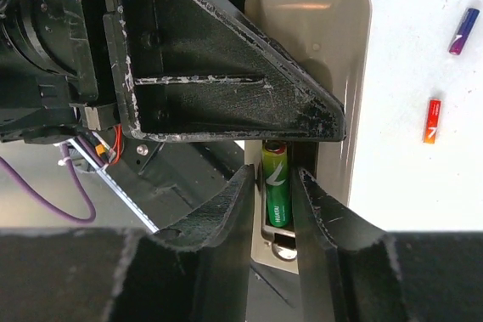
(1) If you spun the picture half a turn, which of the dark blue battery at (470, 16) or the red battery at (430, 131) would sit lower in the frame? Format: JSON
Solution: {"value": "the dark blue battery"}
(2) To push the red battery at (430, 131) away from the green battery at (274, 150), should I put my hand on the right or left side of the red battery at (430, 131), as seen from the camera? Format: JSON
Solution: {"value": "left"}
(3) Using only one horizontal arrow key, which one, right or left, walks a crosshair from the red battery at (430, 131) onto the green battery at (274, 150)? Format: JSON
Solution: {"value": "left"}
